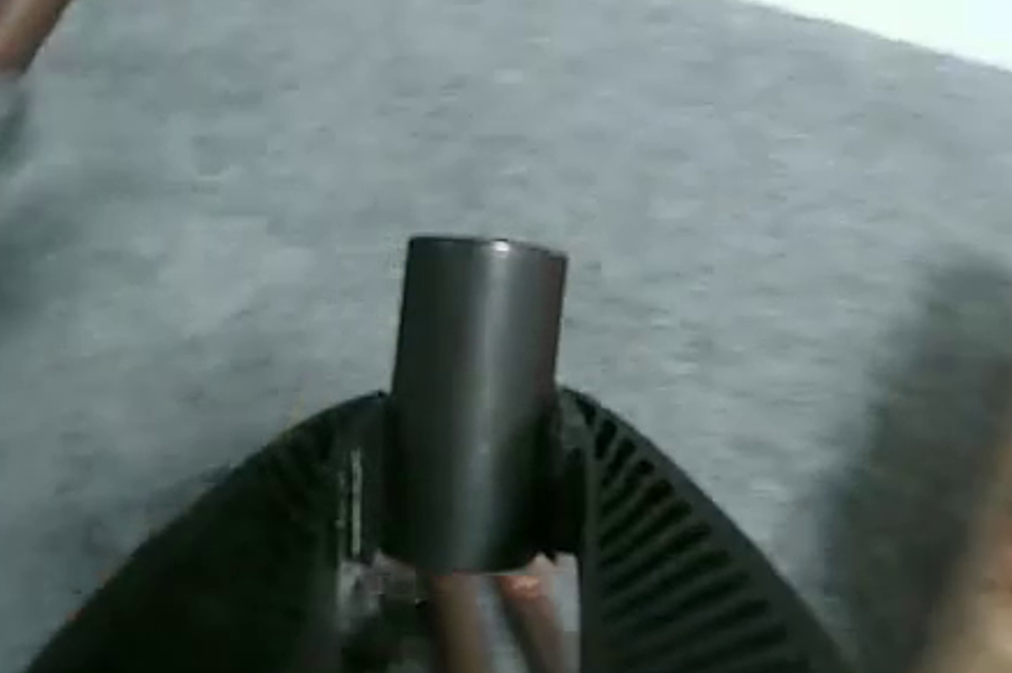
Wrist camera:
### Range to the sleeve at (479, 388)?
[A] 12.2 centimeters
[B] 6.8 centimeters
A

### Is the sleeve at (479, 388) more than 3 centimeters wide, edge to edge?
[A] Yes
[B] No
B

